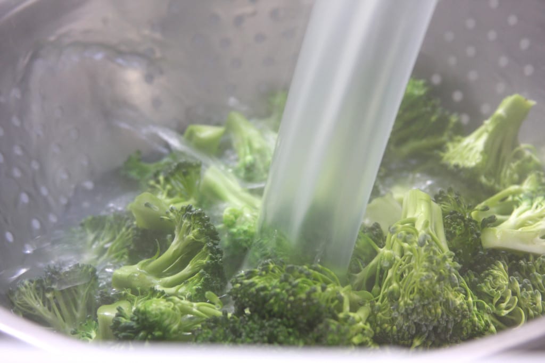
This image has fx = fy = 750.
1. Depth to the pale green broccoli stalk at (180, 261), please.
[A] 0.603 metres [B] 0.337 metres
[B] 0.337 metres
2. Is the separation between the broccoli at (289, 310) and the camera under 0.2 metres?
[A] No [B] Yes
[A] No
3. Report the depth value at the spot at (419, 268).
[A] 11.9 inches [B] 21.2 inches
[A] 11.9 inches
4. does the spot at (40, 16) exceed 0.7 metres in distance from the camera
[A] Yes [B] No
[B] No
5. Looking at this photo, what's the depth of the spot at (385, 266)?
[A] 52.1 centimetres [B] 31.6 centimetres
[B] 31.6 centimetres
